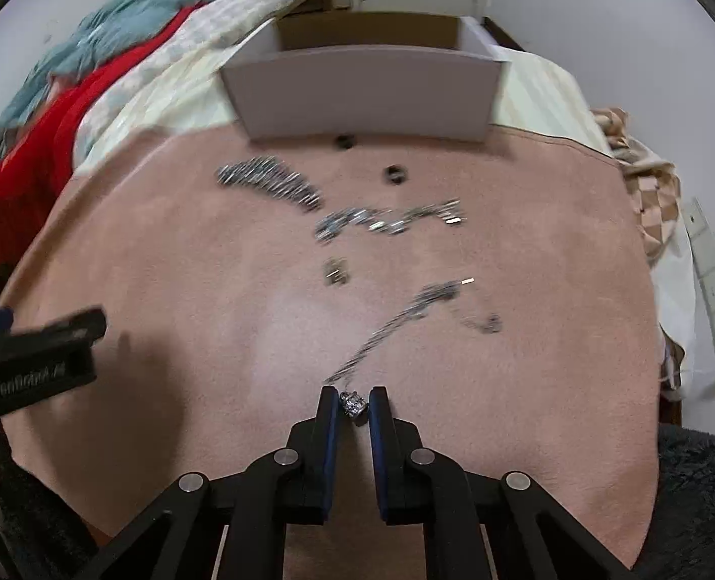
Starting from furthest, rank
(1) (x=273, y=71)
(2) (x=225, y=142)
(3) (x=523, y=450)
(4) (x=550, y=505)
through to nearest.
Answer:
(2) (x=225, y=142) > (1) (x=273, y=71) > (3) (x=523, y=450) > (4) (x=550, y=505)

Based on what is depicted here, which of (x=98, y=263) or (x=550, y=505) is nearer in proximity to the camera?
(x=550, y=505)

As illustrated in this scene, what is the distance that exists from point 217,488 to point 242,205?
15.8cm

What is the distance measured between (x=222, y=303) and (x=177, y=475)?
0.092 m

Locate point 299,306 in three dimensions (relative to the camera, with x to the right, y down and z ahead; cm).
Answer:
(-2.7, 0.7, 14.6)

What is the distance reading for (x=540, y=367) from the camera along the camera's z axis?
125 millimetres

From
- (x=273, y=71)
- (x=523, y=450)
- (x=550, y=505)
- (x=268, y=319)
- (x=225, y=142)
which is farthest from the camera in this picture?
(x=225, y=142)

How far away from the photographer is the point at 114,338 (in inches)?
5.70

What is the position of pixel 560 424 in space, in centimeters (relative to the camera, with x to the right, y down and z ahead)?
(9.6, 6.0, 11.3)

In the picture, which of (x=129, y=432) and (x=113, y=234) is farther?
(x=113, y=234)

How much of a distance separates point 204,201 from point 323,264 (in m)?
0.100

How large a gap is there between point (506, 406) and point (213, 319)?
147 millimetres

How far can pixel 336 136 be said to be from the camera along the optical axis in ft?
0.651

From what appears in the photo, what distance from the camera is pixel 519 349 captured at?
0.130 meters

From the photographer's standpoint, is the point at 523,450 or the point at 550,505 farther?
the point at 523,450

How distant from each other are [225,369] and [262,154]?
0.147 metres

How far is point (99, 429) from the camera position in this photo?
0.121m

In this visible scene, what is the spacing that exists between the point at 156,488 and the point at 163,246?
14.4 cm

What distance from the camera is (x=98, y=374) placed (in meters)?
0.136

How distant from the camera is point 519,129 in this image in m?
0.200

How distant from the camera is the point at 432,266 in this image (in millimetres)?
151

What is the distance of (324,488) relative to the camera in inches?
2.55

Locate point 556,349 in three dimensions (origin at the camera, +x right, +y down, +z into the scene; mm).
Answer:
(98, 27, 128)
